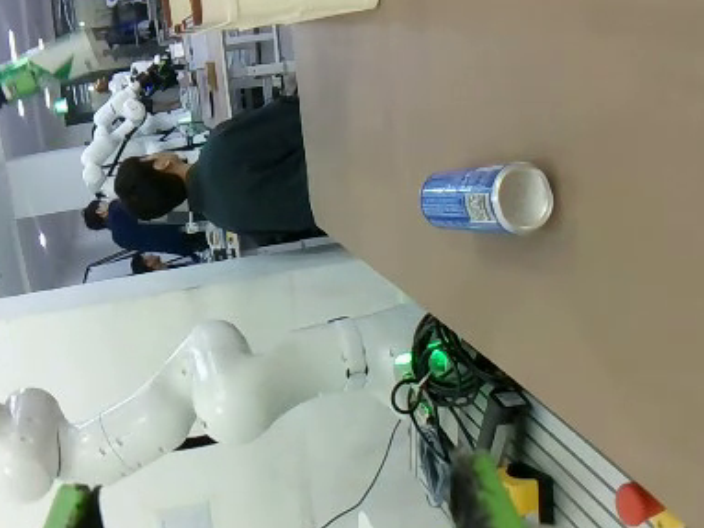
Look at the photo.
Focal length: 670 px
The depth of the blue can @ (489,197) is 0.47 m.
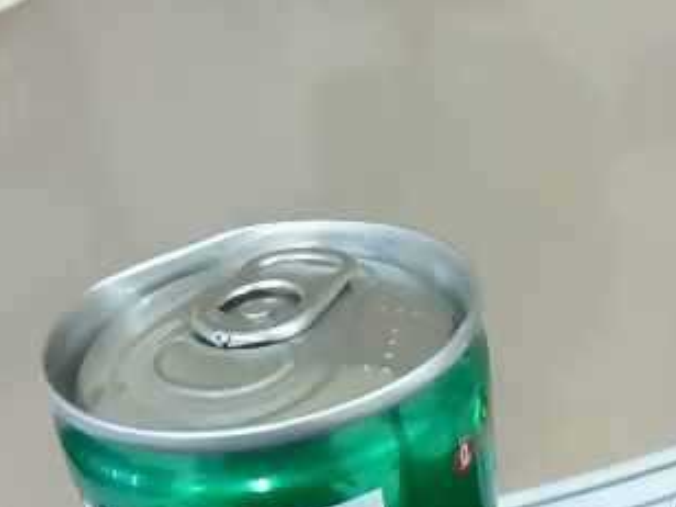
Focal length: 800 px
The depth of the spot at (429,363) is 0.09 m.
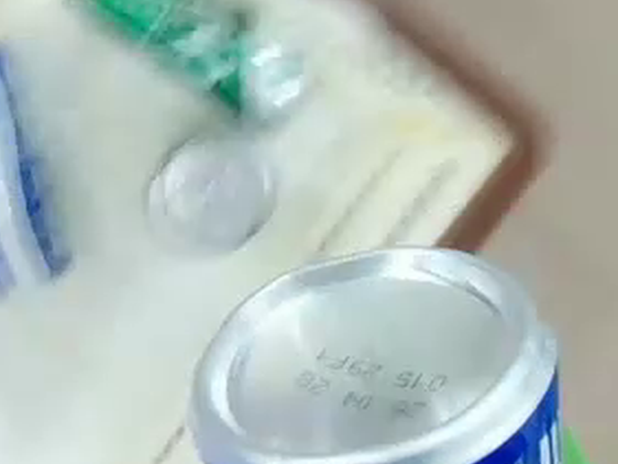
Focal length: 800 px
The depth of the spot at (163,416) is 0.48 m.
